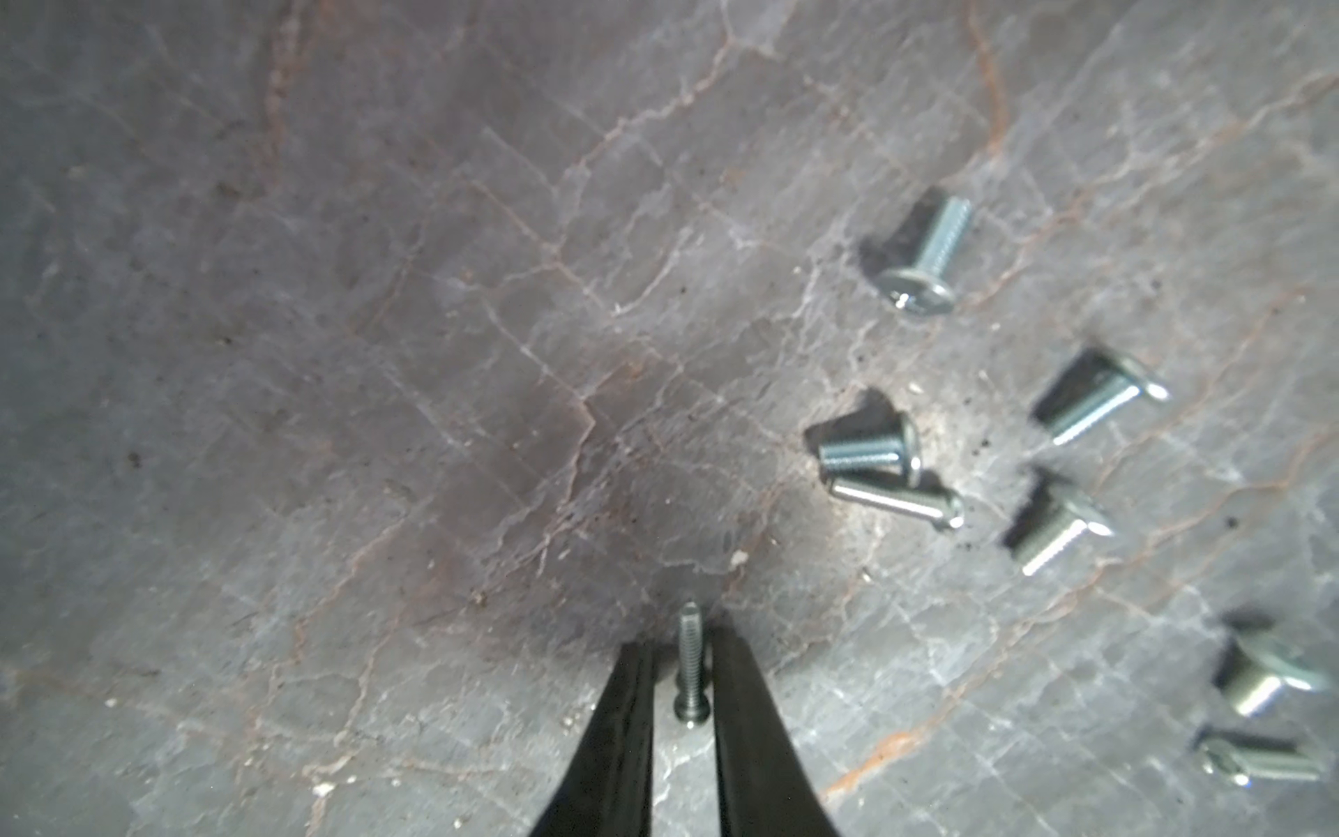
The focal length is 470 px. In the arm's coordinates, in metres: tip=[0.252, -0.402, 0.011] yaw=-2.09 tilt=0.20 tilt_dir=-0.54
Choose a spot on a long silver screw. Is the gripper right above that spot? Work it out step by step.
Long silver screw: pixel (690, 704)
Where the gripper would land: (675, 671)
Error right in the image ≈ 0.003 m
Error up in the image ≈ -0.006 m
Image right, in the arm's axes = (cos(yaw), sin(yaw)) = (cos(-2.09), sin(-2.09)) = (-0.496, -0.868)
Image up, in the arm's axes = (-sin(yaw), cos(yaw)) = (0.868, -0.496)
Move = error right × image right + error up × image up = 0.003 × (-0.496, -0.868) + (-0.006) × (0.868, -0.496) = (-0.007, 0.000) m
Goal = tip + move = (0.252, -0.402) + (-0.007, 0.000) = (0.245, -0.402) m
Length of the move = √((-0.007)² + 0.000²) = 0.007 m
Lined up (within 0.02 m)? 0.007 < 0.02, so yes
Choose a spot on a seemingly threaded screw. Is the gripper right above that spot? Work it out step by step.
Seemingly threaded screw: pixel (936, 507)
Where the gripper would land: (675, 671)
Error right in the image ≈ 0.046 m
Error up in the image ≈ 0.037 m
Image right, in the arm's axes = (cos(yaw), sin(yaw)) = (cos(-2.09), sin(-2.09)) = (-0.496, -0.868)
Image up, in the arm's axes = (-sin(yaw), cos(yaw)) = (0.868, -0.496)
Move = error right × image right + error up × image up = 0.046 × (-0.496, -0.868) + 0.037 × (0.868, -0.496) = (0.009, -0.058) m
Goal = tip + move = (0.252, -0.402) + (0.009, -0.058) = (0.261, -0.460) m
Length of the move = √(0.009² + (-0.058)²) = 0.059 m
Lined up (within 0.02 m)? 0.059 ≥ 0.02, so no
